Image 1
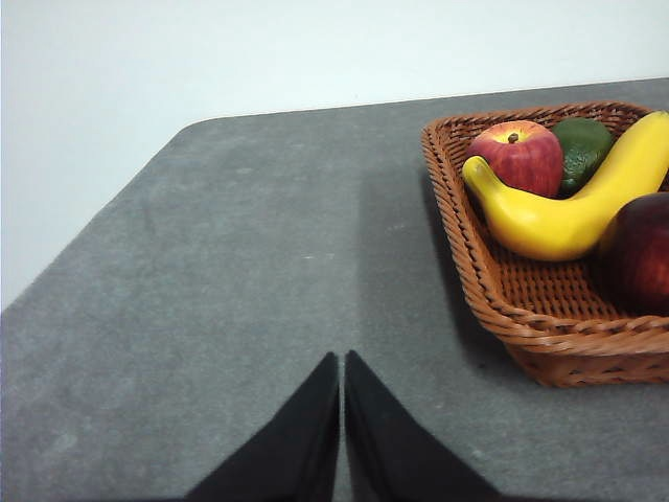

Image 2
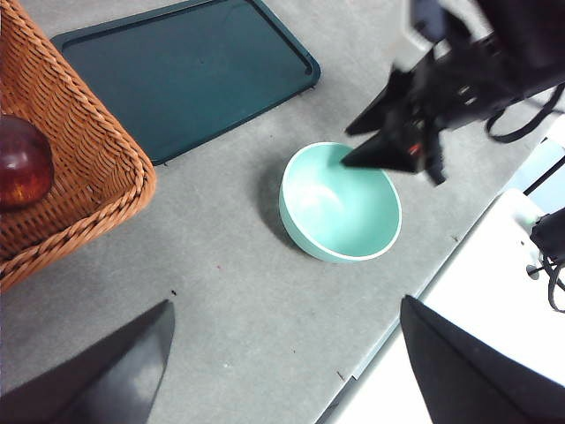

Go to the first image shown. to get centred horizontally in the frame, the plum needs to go left.
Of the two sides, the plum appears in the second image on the left.
